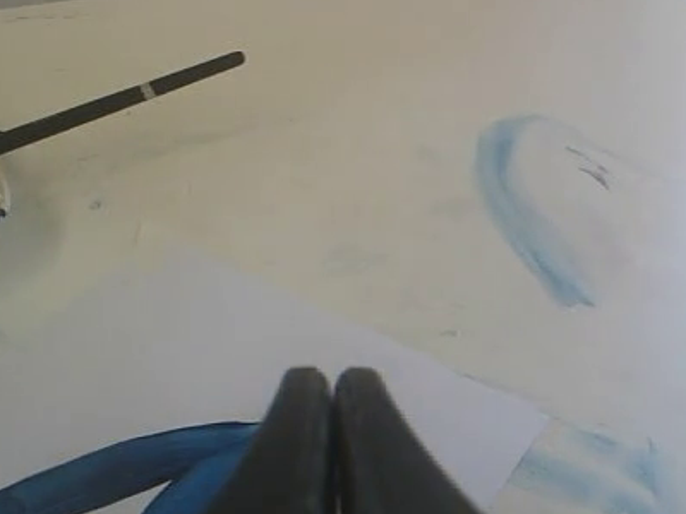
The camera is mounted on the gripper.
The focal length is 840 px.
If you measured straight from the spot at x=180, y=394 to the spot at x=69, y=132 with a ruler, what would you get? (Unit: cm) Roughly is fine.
Around 24 cm, point to point.
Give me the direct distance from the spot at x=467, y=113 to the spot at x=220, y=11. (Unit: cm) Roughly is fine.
Somewhere around 25 cm.
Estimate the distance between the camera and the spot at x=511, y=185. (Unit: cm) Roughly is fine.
Depth: 44 cm.
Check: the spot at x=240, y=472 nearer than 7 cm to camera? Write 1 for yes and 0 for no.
0
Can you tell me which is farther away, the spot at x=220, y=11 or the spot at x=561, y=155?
That would be the spot at x=220, y=11.
